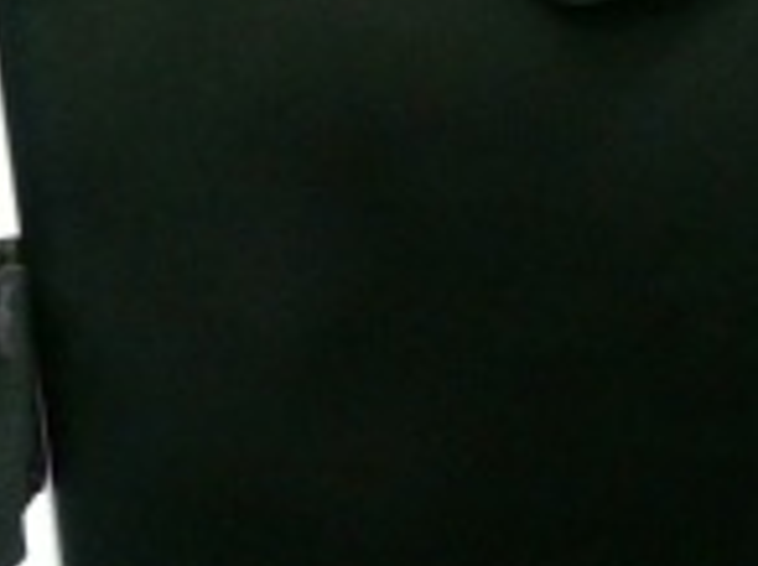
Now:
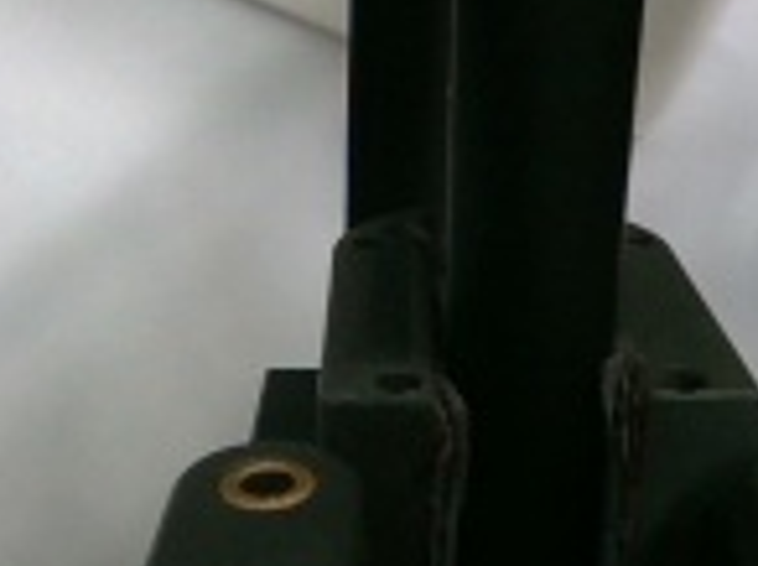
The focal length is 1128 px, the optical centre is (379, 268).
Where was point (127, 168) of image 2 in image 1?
hidden
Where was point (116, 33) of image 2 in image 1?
out of view
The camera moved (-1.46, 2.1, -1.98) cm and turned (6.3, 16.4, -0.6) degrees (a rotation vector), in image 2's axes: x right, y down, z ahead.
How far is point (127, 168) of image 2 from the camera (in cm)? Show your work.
In image 1: hidden, so can't triangulate
Depth by eye ~ 28.5 cm
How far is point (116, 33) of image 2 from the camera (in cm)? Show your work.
In image 1: out of view, so can't triangulate
Depth by eye ~ 32.1 cm
